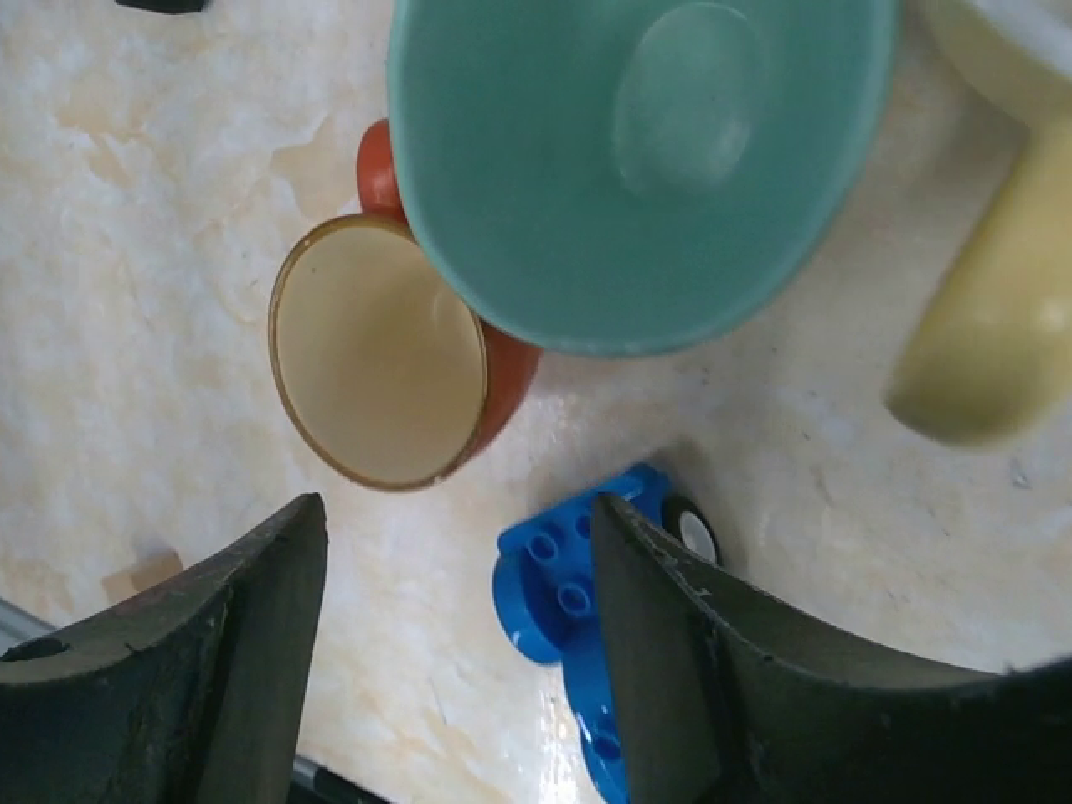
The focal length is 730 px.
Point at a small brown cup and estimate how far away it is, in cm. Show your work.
Location: (387, 354)
Edge pixels: (292, 251), (456, 465)
Span in pixels = sqrt((456 - 292)**2 + (465 - 251)**2) = 270 px
True span ~ 6.3 cm
Depth = focal length * true span / span in pixels = 730 * 6.3 / 270 = 17.0 cm
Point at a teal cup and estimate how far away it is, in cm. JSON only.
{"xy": [639, 149], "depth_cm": 17.2}
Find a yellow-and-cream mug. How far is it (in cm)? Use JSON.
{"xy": [1057, 268], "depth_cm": 6.8}
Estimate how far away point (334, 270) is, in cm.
16.6
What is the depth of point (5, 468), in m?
0.395
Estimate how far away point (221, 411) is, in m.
0.285
